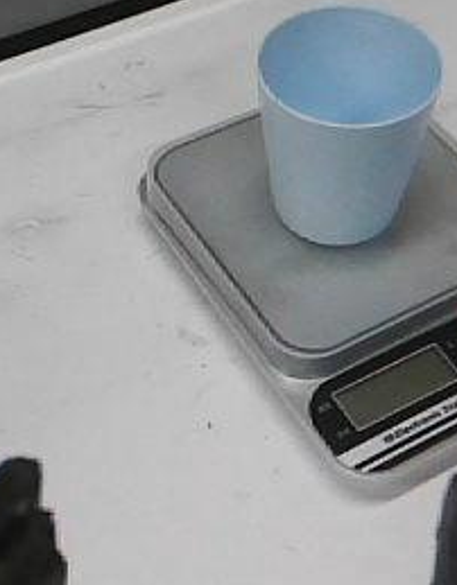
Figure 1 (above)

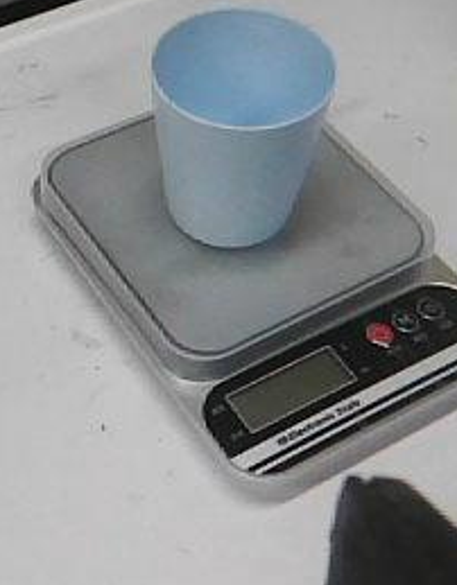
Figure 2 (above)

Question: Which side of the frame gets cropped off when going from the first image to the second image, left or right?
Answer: Left.

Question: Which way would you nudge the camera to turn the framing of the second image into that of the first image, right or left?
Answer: Left.

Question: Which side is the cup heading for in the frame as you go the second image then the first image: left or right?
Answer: Right.

